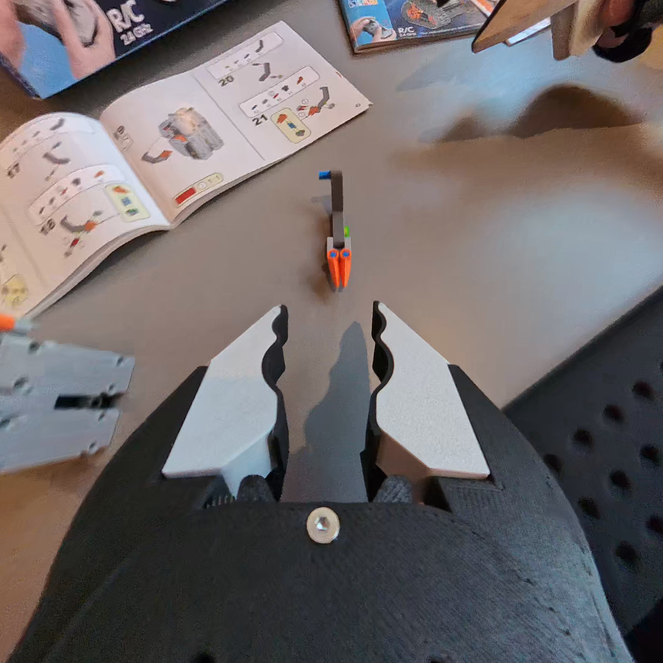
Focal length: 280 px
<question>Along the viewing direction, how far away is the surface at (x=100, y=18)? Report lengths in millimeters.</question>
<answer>199mm</answer>
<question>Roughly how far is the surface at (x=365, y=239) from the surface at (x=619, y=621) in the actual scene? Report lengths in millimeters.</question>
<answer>233mm</answer>
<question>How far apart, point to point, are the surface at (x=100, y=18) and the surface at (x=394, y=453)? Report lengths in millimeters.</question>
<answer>338mm</answer>
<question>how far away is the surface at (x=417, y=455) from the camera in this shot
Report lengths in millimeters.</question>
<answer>66mm</answer>
